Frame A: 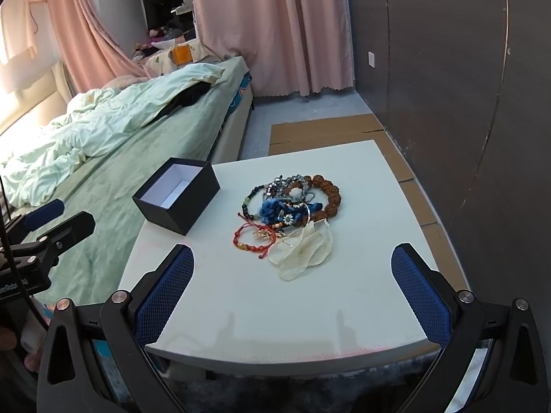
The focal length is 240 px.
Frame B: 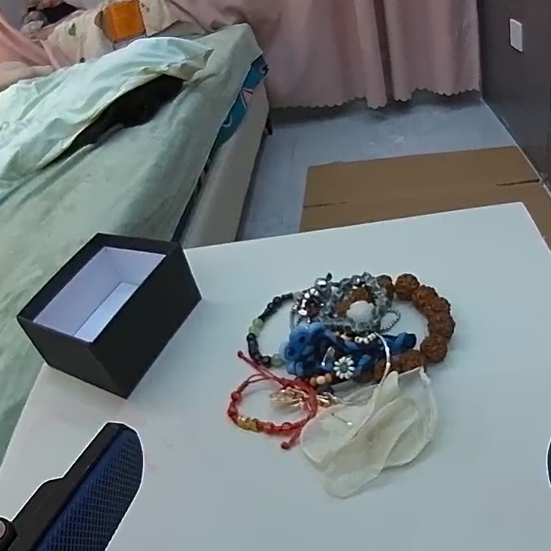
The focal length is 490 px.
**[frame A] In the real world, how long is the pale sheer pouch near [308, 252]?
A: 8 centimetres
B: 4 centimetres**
A: 8 centimetres

